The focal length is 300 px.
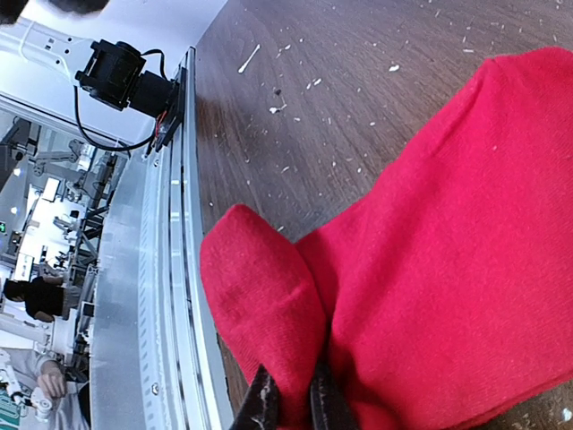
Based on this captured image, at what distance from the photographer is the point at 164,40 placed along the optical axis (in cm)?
53.9

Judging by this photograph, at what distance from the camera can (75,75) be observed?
0.30 meters

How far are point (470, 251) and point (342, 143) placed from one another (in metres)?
0.07

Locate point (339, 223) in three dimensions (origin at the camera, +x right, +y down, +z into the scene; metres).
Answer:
(0.016, 0.004, 0.101)

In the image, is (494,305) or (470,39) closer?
(494,305)

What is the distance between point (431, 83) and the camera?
96 millimetres

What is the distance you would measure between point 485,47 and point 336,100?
0.07 m

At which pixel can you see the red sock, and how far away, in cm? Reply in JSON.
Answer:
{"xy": [447, 233], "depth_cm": 7.1}

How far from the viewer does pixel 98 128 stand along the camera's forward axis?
609 mm

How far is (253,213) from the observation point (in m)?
0.10

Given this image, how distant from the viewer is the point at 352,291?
8.2 centimetres

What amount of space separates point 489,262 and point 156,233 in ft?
0.93

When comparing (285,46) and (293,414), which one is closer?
(293,414)

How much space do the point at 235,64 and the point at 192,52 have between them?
0.32 m

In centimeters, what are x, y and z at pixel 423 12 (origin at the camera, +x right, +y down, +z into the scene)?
(5.9, -8.9, 10.6)

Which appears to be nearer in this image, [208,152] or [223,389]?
[223,389]

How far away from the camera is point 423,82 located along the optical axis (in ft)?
0.33

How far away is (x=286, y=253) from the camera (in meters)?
0.10
